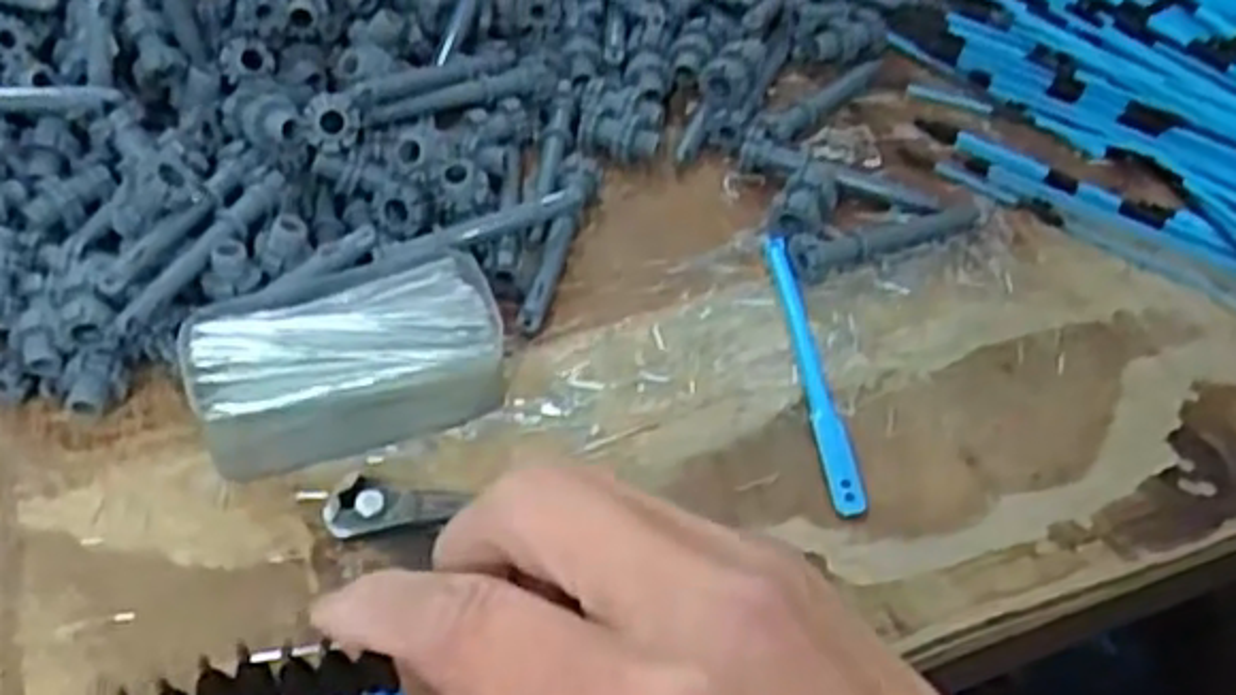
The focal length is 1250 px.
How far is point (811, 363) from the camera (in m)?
0.52
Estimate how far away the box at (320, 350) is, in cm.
48.7
